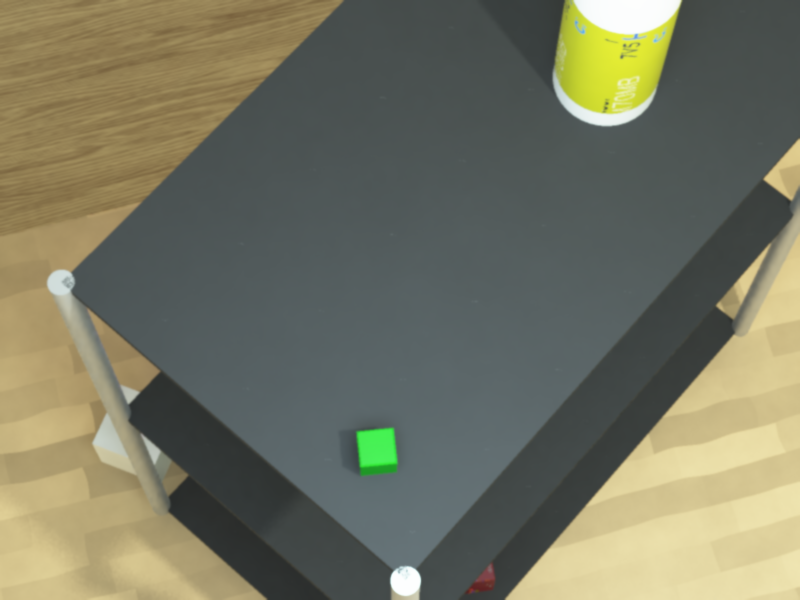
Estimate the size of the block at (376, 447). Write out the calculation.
Real size: about 2.3 cm
Opposite edges: (375, 430), (379, 473)
Size in pixels = sqrt((379 - 375)^2 + (473 - 430)^2) = 43 px
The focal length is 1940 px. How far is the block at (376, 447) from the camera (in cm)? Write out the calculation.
Distance from the camera = focal length * real size / size in pixels = 1940 * 2.3 / 43 = 103.8 cm
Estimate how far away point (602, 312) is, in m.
1.087
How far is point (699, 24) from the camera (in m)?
1.151
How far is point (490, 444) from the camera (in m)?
1.061
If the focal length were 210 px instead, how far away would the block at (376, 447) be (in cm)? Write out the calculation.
Distance from the camera = focal length * real size / size in pixels = 210 * 2.3 / 43 = 11.2 cm
